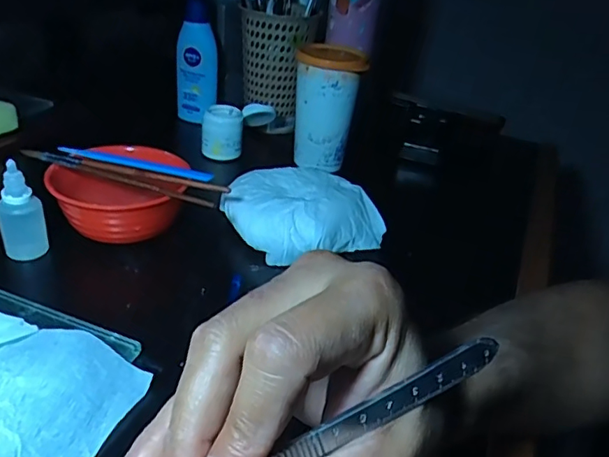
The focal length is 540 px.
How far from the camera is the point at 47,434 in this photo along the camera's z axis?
0.270 m

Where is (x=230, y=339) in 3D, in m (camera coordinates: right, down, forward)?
(-0.023, 0.035, 0.169)

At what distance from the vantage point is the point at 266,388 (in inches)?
5.94

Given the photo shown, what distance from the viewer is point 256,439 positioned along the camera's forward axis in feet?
0.504

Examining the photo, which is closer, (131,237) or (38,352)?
(38,352)

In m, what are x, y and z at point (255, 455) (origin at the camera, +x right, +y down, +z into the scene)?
(-0.014, 0.065, 0.154)

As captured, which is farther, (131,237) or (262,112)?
(262,112)

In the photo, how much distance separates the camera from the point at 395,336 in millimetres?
175

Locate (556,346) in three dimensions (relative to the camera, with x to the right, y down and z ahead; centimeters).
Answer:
(13.0, 6.1, 27.7)

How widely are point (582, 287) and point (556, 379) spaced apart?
0.093m

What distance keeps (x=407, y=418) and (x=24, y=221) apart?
13.22 inches

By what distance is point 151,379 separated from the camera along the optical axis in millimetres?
312

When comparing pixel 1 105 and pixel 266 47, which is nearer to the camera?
pixel 1 105

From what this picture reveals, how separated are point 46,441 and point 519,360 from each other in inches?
9.24

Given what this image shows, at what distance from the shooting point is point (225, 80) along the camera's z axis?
2.261ft

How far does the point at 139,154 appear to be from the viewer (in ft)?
1.500

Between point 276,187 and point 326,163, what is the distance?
12.7cm

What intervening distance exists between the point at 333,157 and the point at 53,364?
1.203ft

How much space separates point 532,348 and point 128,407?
21.7 cm

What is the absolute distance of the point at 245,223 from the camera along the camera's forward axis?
17.37 inches

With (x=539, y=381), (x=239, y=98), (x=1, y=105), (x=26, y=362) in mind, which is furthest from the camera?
(x=239, y=98)

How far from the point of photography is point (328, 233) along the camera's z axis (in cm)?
43.5

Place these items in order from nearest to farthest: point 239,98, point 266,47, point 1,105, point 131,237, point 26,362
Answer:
1. point 26,362
2. point 131,237
3. point 1,105
4. point 266,47
5. point 239,98
